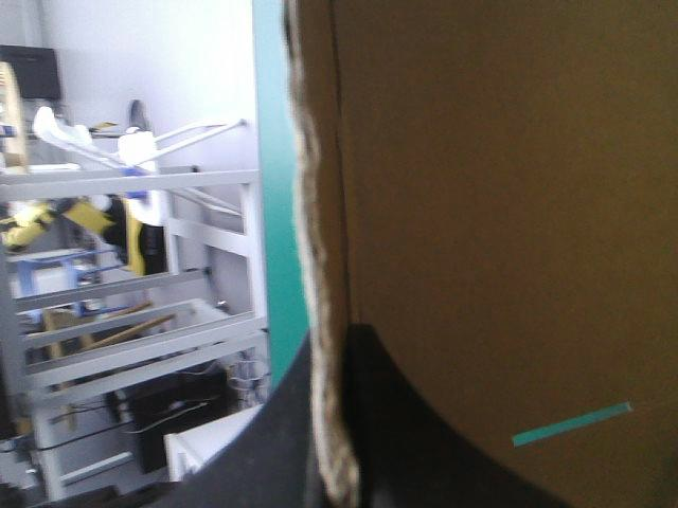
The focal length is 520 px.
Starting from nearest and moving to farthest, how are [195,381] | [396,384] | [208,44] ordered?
[396,384] < [195,381] < [208,44]

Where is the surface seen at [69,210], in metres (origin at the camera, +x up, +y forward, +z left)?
(0.111, 3.278, 1.646)

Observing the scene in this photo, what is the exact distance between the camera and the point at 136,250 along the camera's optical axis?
3.361 meters

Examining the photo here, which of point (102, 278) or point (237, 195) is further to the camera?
point (102, 278)

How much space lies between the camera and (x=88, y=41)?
14.026 ft

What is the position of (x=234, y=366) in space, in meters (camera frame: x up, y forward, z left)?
(-0.615, 2.322, 0.443)

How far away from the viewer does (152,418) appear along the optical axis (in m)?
2.186

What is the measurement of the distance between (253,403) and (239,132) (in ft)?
4.144

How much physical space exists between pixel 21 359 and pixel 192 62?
71.42 inches

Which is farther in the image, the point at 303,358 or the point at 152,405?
the point at 152,405

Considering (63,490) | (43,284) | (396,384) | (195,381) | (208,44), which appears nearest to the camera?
(396,384)

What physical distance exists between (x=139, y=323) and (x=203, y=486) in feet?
9.824

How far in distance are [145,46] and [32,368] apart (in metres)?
2.342

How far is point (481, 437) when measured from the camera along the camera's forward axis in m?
0.178

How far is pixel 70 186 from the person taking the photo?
163.5 centimetres

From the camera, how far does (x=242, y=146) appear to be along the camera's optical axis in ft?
8.359

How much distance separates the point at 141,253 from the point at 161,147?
2.499ft

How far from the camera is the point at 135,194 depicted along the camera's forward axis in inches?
98.31

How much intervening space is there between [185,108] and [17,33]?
327.0cm

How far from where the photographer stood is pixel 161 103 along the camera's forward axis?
326.9cm

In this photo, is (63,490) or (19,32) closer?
(63,490)

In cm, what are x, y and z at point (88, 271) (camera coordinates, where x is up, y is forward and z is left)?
(-35.5, 428.5, 199.9)

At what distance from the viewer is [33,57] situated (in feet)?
16.589
